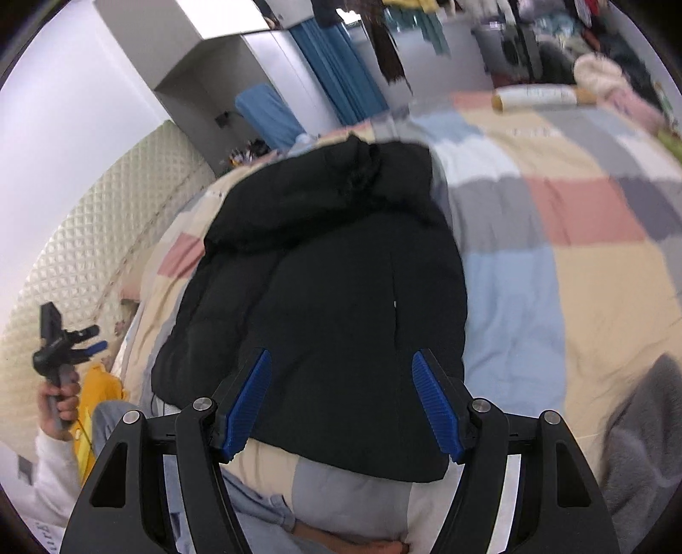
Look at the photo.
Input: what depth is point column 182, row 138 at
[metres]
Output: approx. 1.023 m
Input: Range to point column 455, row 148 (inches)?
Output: approx. 18.6 in
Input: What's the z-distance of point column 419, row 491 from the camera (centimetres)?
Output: approx. 18.0 cm
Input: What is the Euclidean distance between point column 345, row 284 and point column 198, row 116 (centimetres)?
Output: approx. 149.4 cm
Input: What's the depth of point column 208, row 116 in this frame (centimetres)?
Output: approx. 118.9 cm
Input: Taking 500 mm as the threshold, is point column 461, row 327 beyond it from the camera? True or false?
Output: false
